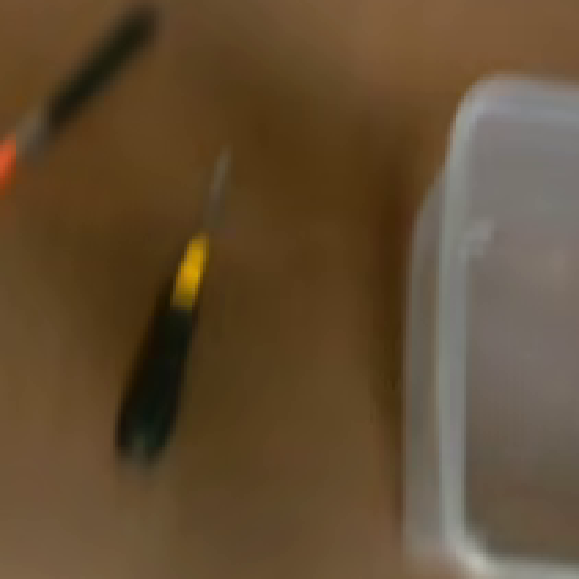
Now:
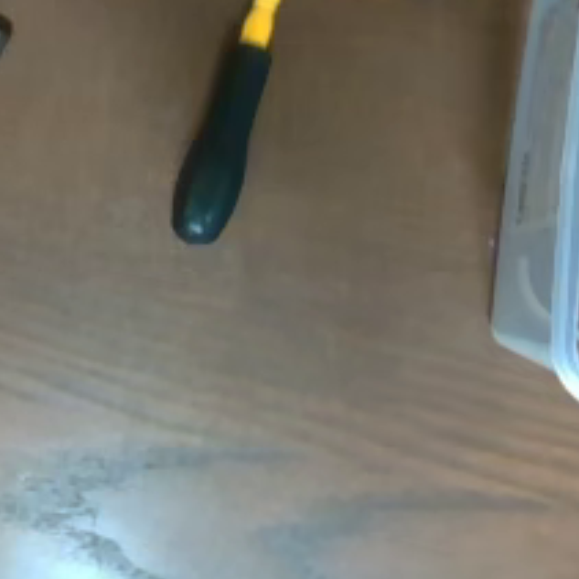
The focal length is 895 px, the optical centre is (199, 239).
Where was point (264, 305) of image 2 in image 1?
[196, 523]
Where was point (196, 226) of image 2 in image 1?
[138, 446]
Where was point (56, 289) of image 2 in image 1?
[6, 511]
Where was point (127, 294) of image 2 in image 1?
[71, 515]
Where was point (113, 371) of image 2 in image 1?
out of view
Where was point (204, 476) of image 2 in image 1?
out of view
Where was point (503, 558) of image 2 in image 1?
out of view
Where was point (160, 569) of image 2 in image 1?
out of view
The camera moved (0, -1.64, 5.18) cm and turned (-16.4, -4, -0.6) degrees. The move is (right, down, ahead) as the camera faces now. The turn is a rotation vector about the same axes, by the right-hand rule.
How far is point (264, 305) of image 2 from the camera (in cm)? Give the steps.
Same point in image 1: (196, 523)
Lens distortion: small
Without the rotation = (196, 523) rotated by (16.4, 4, 0.6) degrees = (256, 258)
Parallax in y = 258 - 305 = -47 px
Pixels from centre = 258 - 239 = 19 px
Depth = (focal length · move down - pixels from centre · move ahead) / parallax = (895 · (-1.64) - 19 · 5.18) / (-47) = (-1467.8 - 98.42) / (-47) = -1566.22 / (-47) = 33.3 cm
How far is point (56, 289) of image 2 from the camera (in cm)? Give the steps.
Same point in image 1: (6, 511)
Lens distortion: small
Without the rotation = (6, 511) rotated by (16.4, 4, 0.6) degrees = (76, 244)
Parallax in y = 244 - 289 = -45 px
Pixels from centre = 244 - 239 = 5 px
Depth = (focal length · move down - pixels from centre · move ahead) / parallax = (895 · (-1.64) - 5 · 5.18) / (-45) = (-1467.8 - 25.9) / (-45) = -1493.7 / (-45) = 33.2 cm
